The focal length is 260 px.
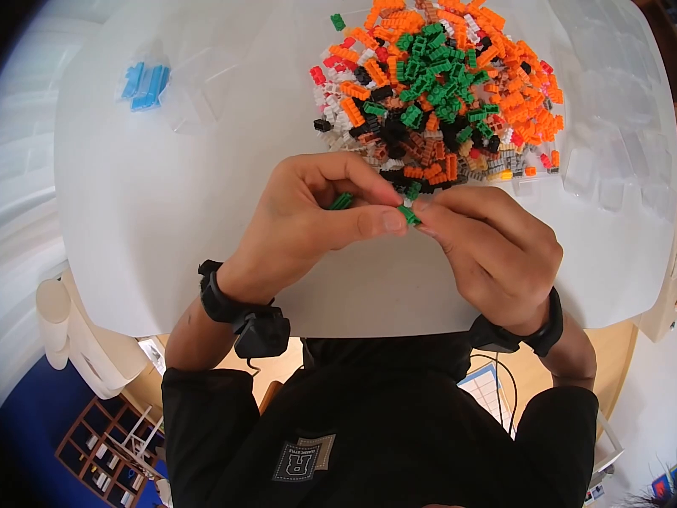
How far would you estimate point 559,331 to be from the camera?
158 mm

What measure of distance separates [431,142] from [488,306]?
121 millimetres

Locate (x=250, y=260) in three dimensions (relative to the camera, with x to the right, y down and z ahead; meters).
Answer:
(-0.058, 0.004, 0.164)

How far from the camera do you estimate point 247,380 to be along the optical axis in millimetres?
303

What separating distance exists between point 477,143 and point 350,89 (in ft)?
0.34

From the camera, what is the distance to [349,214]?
0.502ft

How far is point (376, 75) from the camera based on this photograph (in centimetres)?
14.3

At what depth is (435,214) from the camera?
139 mm

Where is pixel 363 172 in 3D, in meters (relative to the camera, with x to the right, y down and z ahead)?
(0.015, -0.051, 0.154)

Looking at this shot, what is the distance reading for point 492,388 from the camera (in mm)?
1144

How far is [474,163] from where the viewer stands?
0.18m

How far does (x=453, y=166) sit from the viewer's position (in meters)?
0.18

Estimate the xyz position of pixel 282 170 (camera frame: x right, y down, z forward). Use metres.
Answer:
(-0.037, -0.054, 0.160)

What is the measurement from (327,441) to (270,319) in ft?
0.50

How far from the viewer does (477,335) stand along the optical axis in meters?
0.21

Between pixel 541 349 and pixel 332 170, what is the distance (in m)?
0.22
